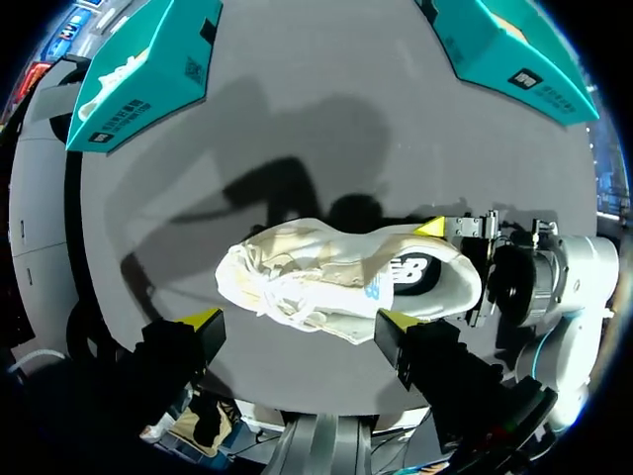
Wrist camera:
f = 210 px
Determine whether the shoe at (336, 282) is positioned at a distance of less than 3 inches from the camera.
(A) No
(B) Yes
A
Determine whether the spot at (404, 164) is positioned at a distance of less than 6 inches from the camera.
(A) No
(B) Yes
A
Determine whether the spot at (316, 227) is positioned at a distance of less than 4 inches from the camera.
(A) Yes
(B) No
B
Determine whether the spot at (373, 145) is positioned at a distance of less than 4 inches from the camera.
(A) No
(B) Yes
A
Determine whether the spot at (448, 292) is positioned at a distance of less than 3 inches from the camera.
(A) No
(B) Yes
A
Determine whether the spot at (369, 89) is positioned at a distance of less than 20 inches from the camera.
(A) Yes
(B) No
A
